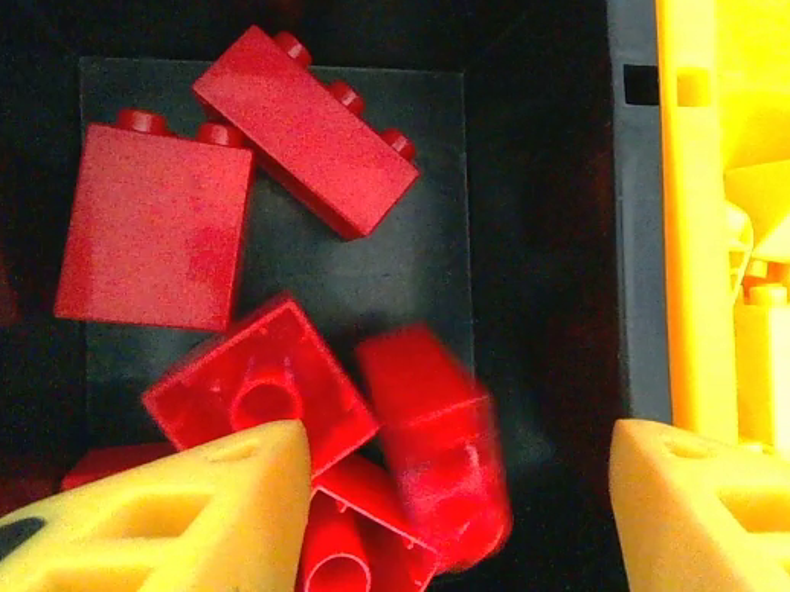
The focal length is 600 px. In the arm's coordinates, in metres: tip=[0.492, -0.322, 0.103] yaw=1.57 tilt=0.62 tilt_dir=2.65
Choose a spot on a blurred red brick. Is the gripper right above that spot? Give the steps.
Blurred red brick: pixel (435, 440)
Where the gripper would land: (420, 421)
Error right in the image ≈ 0.003 m
Error up in the image ≈ -0.004 m
Image right, in the arm's axes = (cos(yaw), sin(yaw)) = (cos(1.57), sin(1.57)) = (0.001, 1.000)
Image up, in the arm's axes = (-sin(yaw), cos(yaw)) = (-1.000, 0.001)
Move = error right * image right + error up * image up = 0.003 * (0.001, 1.000) + (-0.004) * (-1.000, 0.001) = (0.004, 0.003) m
Goal = tip + move = (0.492, -0.322) + (0.004, 0.003) = (0.496, -0.319) m
Length of the move = sqrt(0.004^2 + 0.003^2) = 0.005 m
Lined up (within 0.02 m)? 0.005 < 0.02, so yes
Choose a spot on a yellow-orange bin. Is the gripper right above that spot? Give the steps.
Yellow-orange bin: pixel (685, 289)
Where the gripper would land: (420, 421)
Error right in the image ≈ 0.038 m
Error up in the image ≈ 0.024 m
Image right, in the arm's axes = (cos(yaw), sin(yaw)) = (cos(1.57), sin(1.57)) = (0.001, 1.000)
Image up, in the arm's axes = (-sin(yaw), cos(yaw)) = (-1.000, 0.001)
Move = error right * image right + error up * image up = 0.038 * (0.001, 1.000) + 0.024 * (-1.000, 0.001) = (-0.024, 0.038) m
Goal = tip + move = (0.492, -0.322) + (-0.024, 0.038) = (0.468, -0.284) m
Length of the move = sqrt((-0.024)^2 + 0.038^2) = 0.045 m
Lined up (within 0.02 m)? 0.045 >= 0.02, so no
